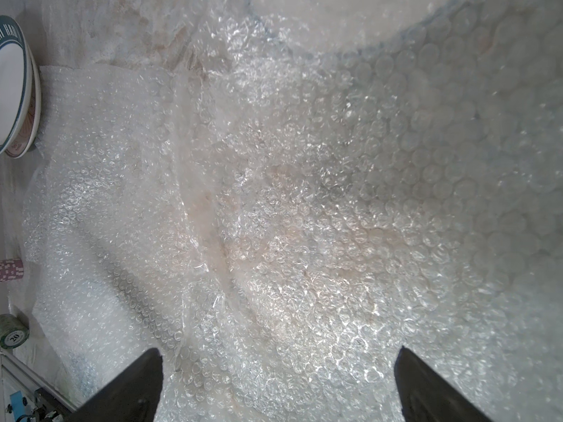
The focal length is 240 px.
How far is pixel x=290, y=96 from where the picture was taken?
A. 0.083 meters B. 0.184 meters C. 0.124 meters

B. 0.184 meters

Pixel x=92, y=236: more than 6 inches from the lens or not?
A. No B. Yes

B. Yes

